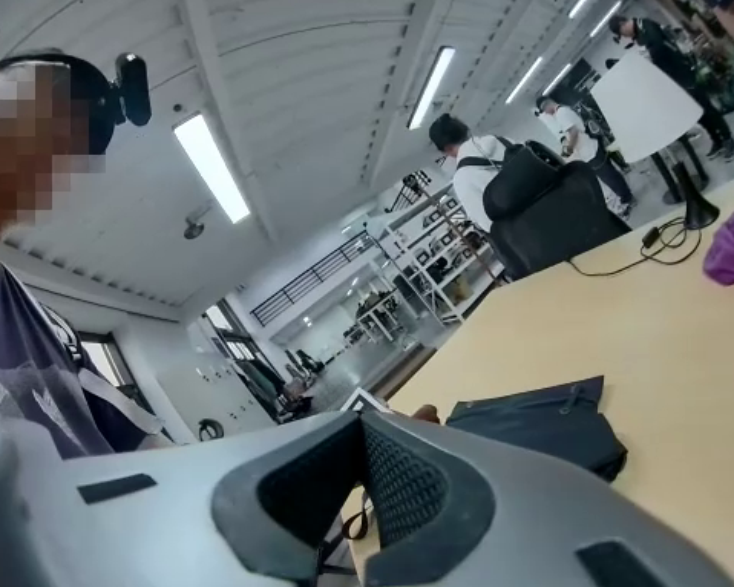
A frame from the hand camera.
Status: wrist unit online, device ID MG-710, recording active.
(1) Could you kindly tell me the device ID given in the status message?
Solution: The device ID is MG-710.
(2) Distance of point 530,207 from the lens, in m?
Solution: 0.77m from the camera.
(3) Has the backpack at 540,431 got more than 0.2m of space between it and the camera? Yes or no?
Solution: Yes
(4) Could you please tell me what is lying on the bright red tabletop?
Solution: The tabletop is actually a light wood colour, and a dark, flat pouch-like item is lying on it.
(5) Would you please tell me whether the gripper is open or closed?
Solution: Closed, with its tips touching
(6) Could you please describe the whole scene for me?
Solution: This is a tilted view of a large, bright indoor workspace with long ceiling lights, shelving and a railed upper level. Several people are around the room, including one close by on the left whose face is blurred out. A table with a few items on it fills much of the right side, with the gripper in the foreground.
